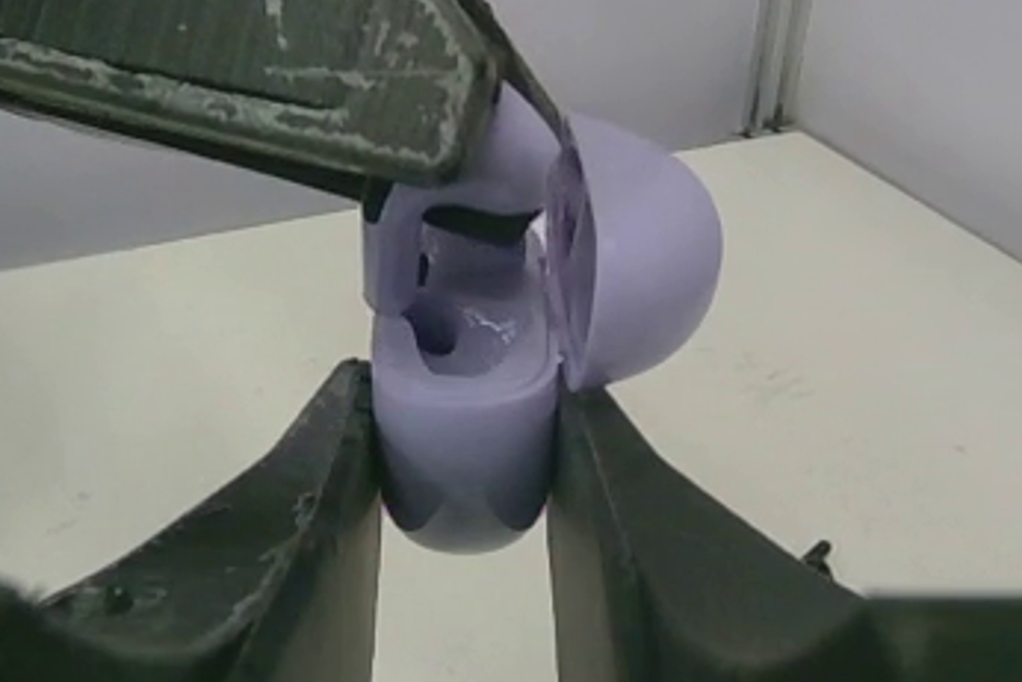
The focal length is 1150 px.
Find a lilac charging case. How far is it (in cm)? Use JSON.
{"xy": [583, 302], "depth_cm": 11.8}
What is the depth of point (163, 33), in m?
0.108
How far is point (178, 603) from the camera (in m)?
0.075
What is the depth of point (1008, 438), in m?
0.571
